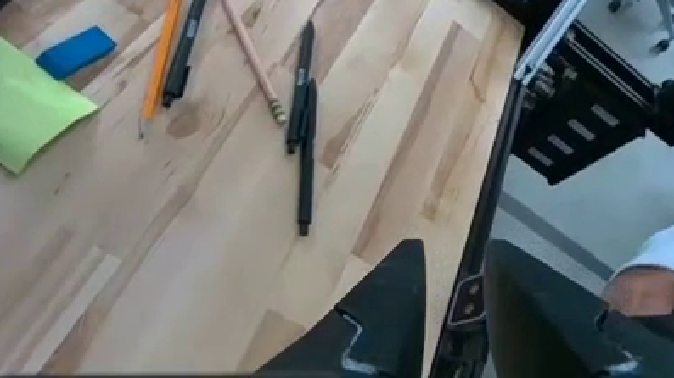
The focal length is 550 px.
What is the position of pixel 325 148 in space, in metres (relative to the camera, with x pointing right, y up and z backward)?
(-0.008, 0.034, -0.465)

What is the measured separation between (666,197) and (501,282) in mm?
2592

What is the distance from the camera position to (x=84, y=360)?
1.082ft

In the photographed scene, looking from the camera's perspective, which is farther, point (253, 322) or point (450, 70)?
point (450, 70)

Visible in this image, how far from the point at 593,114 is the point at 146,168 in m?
0.60

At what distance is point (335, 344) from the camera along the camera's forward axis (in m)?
0.07

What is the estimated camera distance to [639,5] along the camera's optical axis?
2.95m

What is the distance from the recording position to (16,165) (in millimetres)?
351

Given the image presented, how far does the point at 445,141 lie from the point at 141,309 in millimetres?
310

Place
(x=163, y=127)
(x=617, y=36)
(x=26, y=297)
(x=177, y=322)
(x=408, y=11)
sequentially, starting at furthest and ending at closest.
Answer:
(x=617, y=36), (x=408, y=11), (x=163, y=127), (x=177, y=322), (x=26, y=297)

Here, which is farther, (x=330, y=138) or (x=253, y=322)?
(x=330, y=138)

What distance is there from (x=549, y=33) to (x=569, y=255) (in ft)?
4.43

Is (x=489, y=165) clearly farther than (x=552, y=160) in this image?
No

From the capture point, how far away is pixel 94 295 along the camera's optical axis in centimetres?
34.6

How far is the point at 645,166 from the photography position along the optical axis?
2.27 m

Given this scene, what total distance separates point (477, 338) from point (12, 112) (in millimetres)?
343

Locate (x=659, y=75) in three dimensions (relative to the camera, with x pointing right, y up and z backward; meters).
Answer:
(1.705, 0.603, -2.684)

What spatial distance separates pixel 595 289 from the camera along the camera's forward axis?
177.3 cm

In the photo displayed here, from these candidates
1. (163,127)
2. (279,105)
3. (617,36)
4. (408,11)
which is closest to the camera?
(163,127)

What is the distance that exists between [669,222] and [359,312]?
8.301 feet

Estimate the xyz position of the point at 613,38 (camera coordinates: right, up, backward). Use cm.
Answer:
(142.7, 78.2, -264.7)

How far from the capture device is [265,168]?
16.99 inches

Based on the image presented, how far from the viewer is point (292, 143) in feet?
1.47
